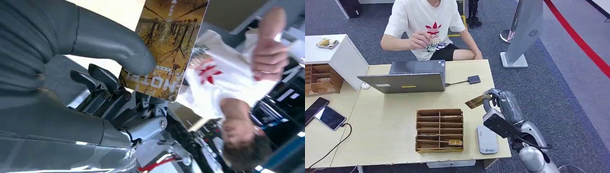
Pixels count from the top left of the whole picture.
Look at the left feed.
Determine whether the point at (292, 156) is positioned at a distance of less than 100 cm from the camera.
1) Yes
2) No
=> 2)
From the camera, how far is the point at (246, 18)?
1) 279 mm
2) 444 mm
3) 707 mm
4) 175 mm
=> 1)
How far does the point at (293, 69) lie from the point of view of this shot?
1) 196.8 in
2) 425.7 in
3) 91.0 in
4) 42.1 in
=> 3)
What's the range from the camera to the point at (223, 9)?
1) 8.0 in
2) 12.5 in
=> 2)
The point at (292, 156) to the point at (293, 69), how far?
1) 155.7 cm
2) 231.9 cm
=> 2)
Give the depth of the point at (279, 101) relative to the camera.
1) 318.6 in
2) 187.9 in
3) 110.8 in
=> 2)
